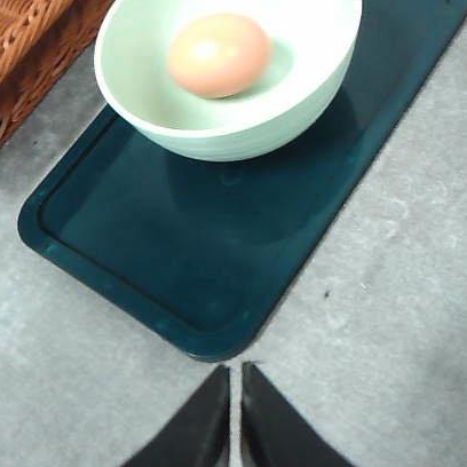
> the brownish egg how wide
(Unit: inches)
2.3 in
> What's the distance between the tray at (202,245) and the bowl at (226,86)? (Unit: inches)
3.4 in
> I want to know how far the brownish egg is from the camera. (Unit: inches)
10.7 in
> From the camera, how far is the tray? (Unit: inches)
10.7 in
